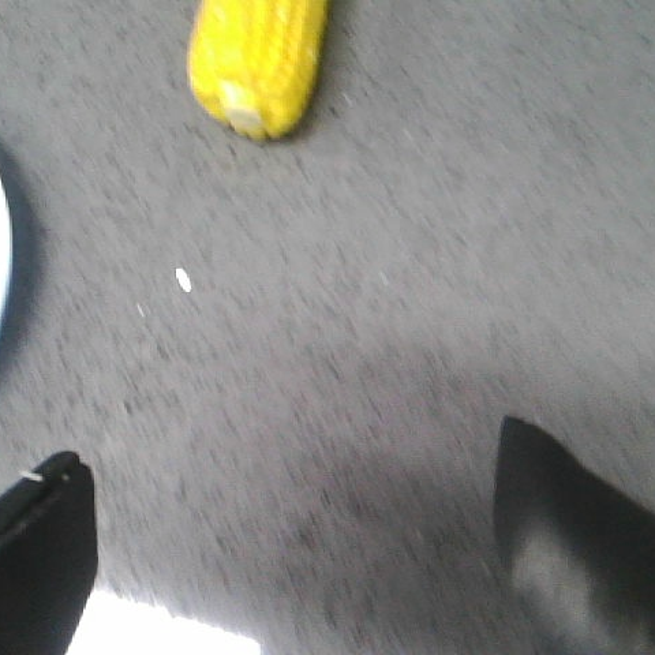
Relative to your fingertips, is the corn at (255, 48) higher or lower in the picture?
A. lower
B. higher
B.
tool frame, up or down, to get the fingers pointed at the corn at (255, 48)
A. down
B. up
B.
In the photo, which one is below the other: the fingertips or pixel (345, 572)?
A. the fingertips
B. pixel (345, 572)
B.
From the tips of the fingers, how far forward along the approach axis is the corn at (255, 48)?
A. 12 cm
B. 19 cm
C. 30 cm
B.
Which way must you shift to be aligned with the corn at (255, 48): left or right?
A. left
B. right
A.
